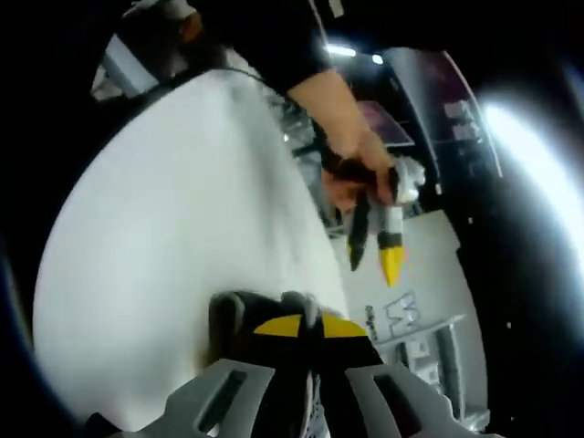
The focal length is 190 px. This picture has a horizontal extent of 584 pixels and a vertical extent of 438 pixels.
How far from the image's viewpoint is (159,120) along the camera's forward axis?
0.084m

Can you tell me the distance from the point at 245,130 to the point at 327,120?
0.110m

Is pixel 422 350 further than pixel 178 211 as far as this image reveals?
Yes

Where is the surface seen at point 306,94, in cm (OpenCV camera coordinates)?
(0.2, -16.1, 19.5)

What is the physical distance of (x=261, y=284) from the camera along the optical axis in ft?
0.577

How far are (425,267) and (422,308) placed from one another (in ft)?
2.023

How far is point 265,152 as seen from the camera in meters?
0.300

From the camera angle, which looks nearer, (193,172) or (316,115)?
(193,172)

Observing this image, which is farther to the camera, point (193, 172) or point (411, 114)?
point (411, 114)

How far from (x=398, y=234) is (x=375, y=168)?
0.090 metres

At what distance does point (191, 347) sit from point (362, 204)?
25.9 cm

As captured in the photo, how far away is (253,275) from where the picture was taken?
0.167 metres

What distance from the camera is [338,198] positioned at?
0.282 m

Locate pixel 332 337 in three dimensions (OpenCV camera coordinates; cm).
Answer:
(1.4, 5.5, 8.6)

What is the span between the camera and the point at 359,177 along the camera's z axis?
0.260 metres

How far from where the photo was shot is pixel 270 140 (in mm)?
355

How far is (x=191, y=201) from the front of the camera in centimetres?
11.1

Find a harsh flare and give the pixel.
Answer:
(538, 164)
